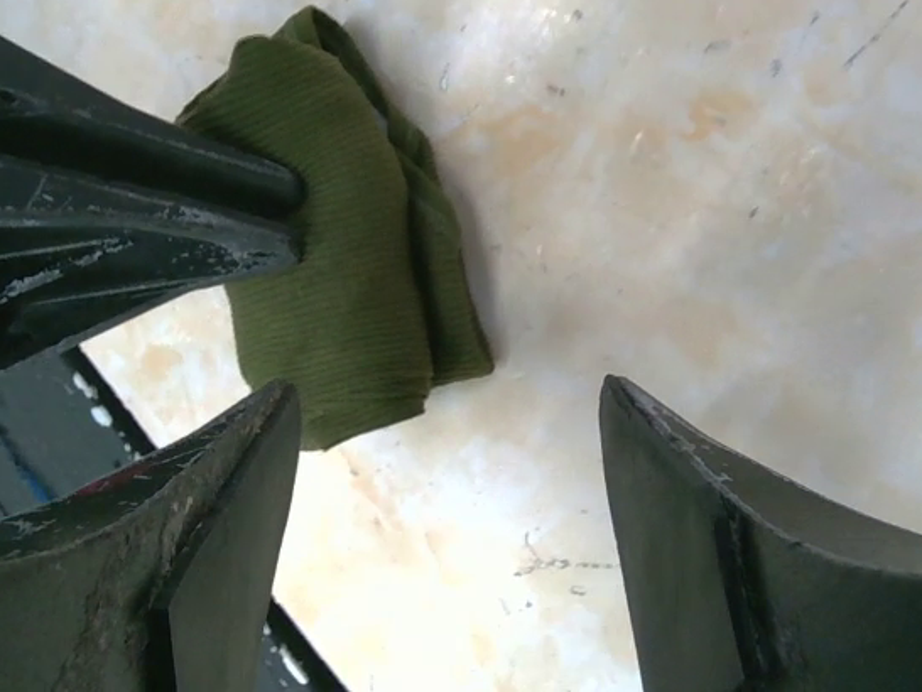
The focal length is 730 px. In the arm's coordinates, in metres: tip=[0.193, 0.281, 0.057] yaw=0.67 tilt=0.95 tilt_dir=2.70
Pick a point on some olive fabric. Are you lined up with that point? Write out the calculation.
Olive fabric: at (357, 324)
Spot straight below the gripper: (545, 364)
Gap right in the picture: about -0.033 m
Gap up in the picture: about 0.010 m
Picture right, in the arm's axes = (cos(yaw), sin(yaw)) = (cos(0.67), sin(0.67)) = (0.784, 0.621)
Picture up, in the arm's axes = (-sin(yaw), cos(yaw)) = (-0.621, 0.784)
Move = gap right * picture right + gap up * picture up = -0.033 * (0.784, 0.621) + 0.010 * (-0.621, 0.784) = (-0.032, -0.013) m
Goal = tip + move = (0.193, 0.281) + (-0.032, -0.013) = (0.161, 0.268) m
Length of the move = sqrt((-0.032)^2 + (-0.013)^2) = 0.035 m
Lined up (within 0.02 m)? 0.035 >= 0.02, so no
